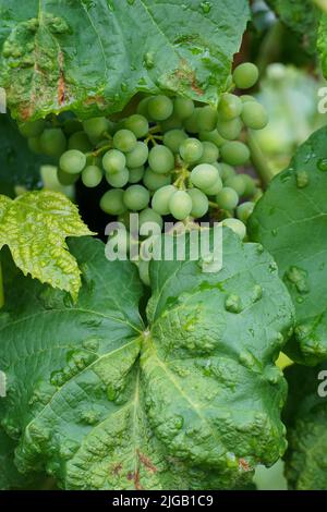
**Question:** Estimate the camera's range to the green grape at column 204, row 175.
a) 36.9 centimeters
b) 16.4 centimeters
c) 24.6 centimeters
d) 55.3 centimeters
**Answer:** d

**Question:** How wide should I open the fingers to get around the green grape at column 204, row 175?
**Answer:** 1.1 centimeters

